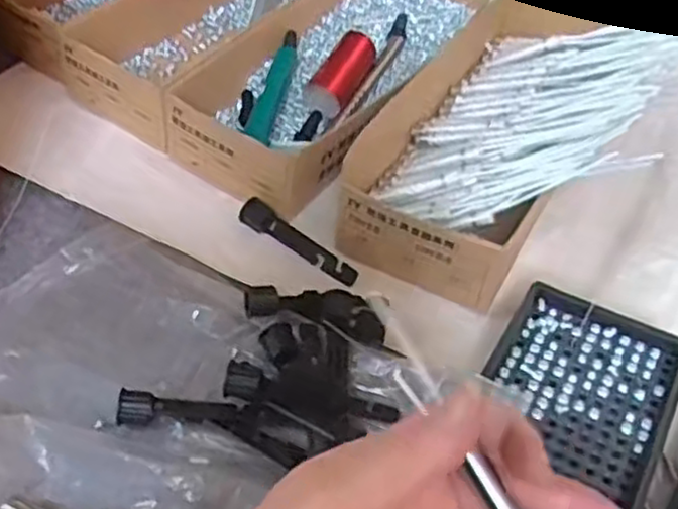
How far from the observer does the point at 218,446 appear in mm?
346

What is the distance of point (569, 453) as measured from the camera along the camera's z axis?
349 mm

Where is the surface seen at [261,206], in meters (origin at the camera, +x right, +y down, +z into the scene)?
(-0.049, -0.030, 0.450)

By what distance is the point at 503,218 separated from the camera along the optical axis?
426 millimetres

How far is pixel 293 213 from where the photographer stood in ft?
1.51

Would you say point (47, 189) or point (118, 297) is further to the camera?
point (47, 189)

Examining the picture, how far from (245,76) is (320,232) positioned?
0.14 meters

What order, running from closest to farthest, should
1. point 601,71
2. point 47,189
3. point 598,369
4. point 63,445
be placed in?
point 63,445, point 598,369, point 47,189, point 601,71

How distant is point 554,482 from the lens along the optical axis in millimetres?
249

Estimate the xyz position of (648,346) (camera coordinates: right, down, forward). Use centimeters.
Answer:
(16.6, 5.0, 39.6)

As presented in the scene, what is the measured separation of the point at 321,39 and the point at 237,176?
0.17m

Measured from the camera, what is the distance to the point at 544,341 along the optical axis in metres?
0.40

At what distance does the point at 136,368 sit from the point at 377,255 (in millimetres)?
153

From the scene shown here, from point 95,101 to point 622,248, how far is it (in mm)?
375

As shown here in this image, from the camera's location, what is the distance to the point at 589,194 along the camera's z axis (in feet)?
1.69

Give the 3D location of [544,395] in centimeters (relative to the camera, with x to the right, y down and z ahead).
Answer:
(10.5, 7.2, 37.2)

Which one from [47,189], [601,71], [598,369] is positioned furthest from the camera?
[601,71]

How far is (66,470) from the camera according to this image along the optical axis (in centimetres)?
32.5

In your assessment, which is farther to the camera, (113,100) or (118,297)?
(113,100)

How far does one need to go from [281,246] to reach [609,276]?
0.675ft

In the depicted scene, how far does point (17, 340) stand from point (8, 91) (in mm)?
250

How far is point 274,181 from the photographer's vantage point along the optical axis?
44.0 cm

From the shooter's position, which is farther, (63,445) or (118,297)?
(118,297)
